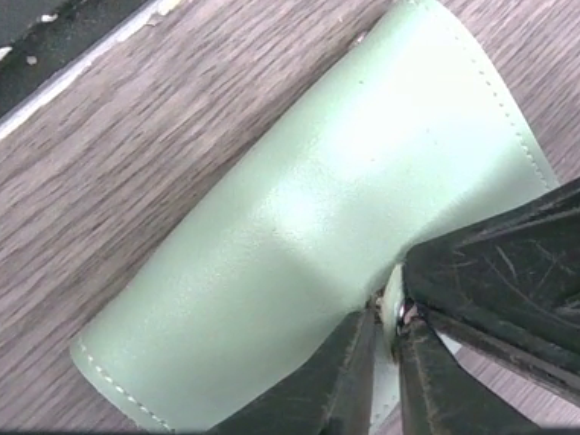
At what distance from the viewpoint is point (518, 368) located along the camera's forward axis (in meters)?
0.12

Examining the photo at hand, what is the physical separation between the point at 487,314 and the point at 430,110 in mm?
46

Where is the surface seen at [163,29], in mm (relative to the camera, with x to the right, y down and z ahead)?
(-24, -37, 139)

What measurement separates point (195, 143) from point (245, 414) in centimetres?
7.3

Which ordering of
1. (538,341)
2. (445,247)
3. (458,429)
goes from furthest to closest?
(445,247) > (538,341) > (458,429)

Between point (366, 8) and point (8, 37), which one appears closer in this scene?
point (8, 37)

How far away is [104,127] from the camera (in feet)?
0.46

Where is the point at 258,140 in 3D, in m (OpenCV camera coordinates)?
(-0.006, -0.017, 0.152)

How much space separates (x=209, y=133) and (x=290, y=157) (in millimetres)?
22

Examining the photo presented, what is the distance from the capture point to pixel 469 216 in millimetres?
147

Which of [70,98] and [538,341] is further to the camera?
[70,98]

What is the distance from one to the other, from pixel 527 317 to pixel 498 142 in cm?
4.5

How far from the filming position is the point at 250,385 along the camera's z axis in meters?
0.14

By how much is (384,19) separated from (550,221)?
0.191ft

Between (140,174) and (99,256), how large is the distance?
20mm

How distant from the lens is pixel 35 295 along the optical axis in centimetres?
14.5

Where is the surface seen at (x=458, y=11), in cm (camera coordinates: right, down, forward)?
(4.2, -5.1, 15.9)

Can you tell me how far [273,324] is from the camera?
14.0 centimetres

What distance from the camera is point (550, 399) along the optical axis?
0.21 metres

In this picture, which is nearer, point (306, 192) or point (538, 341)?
point (538, 341)

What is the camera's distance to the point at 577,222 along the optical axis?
0.12 m

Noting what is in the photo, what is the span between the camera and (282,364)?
5.65 inches

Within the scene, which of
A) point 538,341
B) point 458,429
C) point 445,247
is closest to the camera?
point 458,429
